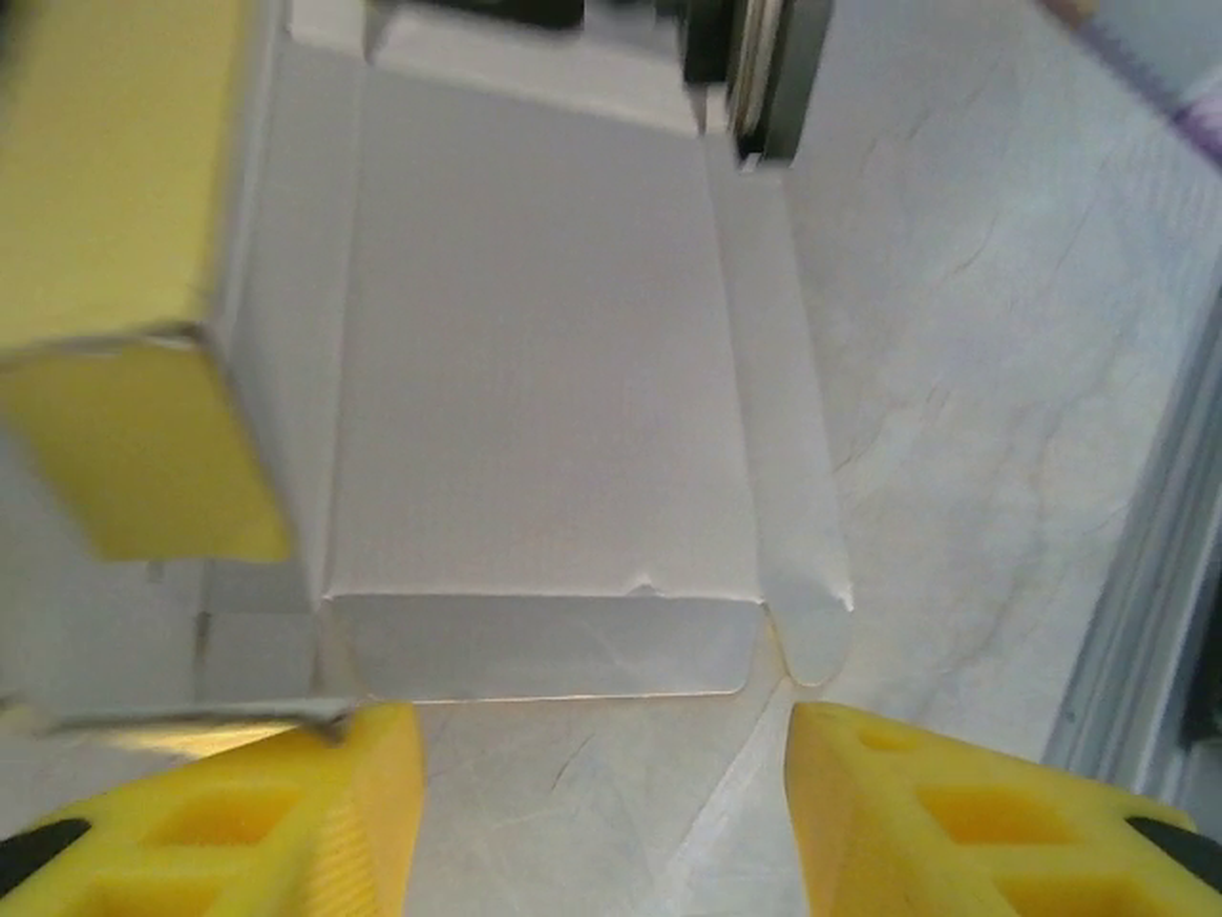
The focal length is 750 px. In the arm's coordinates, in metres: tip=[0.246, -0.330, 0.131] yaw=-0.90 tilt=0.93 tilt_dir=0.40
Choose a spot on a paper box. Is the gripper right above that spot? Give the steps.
Paper box: pixel (535, 344)
Spot straight below the gripper: (456, 774)
Offset right in the picture ≈ 0.016 m
Offset up in the picture ≈ 0.129 m
Picture right, in the arm's axes = (cos(yaw), sin(yaw)) = (cos(-0.90), sin(-0.90)) = (0.622, -0.783)
Picture up, in the arm's axes = (-sin(yaw), cos(yaw)) = (0.783, 0.622)
Move = offset right × picture right + offset up × picture up = 0.016 × (0.622, -0.783) + 0.129 × (0.783, 0.622) = (0.111, 0.068) m
New position = tip + move = (0.246, -0.330) + (0.111, 0.068) = (0.357, -0.262) m
Distance to move = √(0.111² + 0.068²) = 0.130 m
Lined up (within 0.02 m)? 0.130 ≥ 0.02, so no
